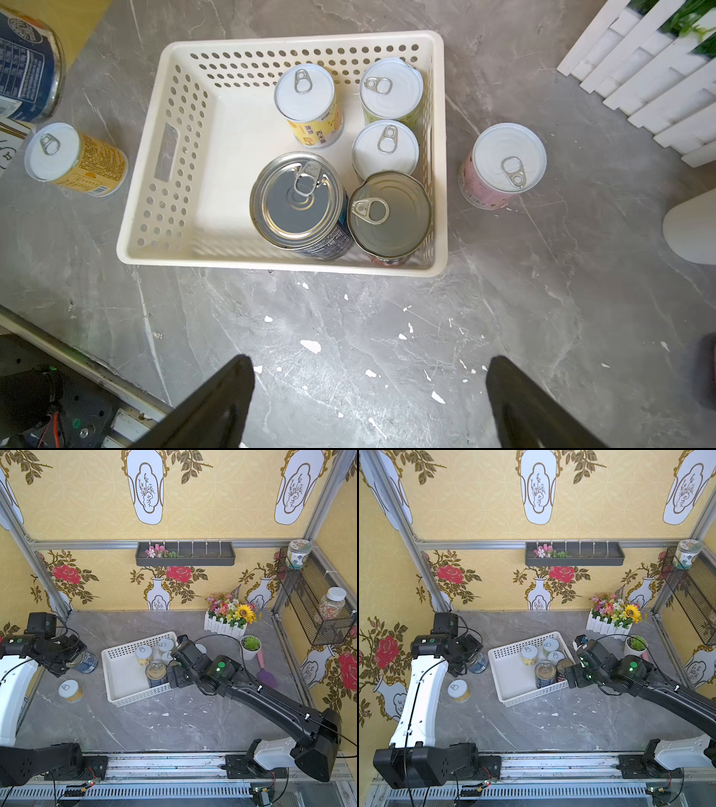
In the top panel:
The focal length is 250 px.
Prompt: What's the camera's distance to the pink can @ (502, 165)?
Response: 267mm

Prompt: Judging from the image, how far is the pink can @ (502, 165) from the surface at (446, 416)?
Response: 263mm

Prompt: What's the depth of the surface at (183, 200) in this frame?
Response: 335mm

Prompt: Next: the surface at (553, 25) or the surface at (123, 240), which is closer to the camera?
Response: The surface at (123, 240)

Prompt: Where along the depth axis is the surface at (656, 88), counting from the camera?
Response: 284mm

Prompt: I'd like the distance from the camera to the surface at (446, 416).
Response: 279mm

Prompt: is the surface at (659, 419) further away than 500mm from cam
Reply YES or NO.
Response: NO

